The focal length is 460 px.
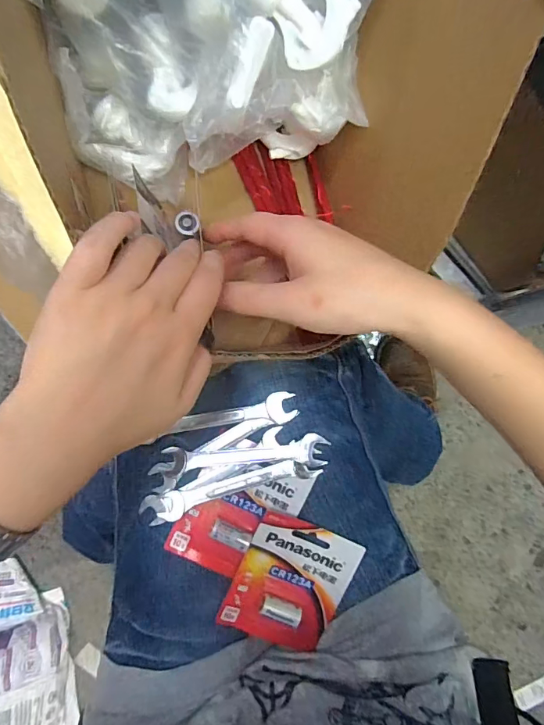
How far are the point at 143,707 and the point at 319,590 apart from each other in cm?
17.5

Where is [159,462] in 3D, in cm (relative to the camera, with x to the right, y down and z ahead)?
(-9.5, 8.5, 38.7)

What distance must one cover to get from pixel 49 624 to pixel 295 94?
83.4cm

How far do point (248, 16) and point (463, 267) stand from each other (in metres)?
0.53

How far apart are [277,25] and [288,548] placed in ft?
1.23

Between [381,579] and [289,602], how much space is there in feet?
0.27

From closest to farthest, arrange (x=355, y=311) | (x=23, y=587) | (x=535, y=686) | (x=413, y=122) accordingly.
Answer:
(x=355, y=311) < (x=413, y=122) < (x=23, y=587) < (x=535, y=686)

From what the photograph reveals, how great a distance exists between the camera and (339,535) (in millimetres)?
386

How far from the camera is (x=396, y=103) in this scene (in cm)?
30.6

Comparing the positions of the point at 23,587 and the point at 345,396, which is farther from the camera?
the point at 23,587

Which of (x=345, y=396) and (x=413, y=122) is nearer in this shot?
(x=413, y=122)

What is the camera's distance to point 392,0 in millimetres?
292

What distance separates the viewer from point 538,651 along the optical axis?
82.9 centimetres

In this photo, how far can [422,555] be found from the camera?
0.83 meters

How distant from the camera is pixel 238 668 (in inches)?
15.61

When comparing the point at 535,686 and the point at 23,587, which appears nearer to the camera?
the point at 23,587

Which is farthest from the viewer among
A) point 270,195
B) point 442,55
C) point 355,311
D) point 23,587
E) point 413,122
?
point 23,587

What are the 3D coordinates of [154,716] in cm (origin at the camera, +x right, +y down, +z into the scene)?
(-9.7, 29.2, 37.6)

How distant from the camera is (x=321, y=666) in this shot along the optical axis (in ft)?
1.26

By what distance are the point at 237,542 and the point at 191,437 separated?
9.5 centimetres

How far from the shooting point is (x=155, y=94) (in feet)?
1.06

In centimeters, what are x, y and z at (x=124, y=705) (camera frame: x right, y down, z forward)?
(-12.4, 28.9, 38.5)

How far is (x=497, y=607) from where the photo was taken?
0.82m
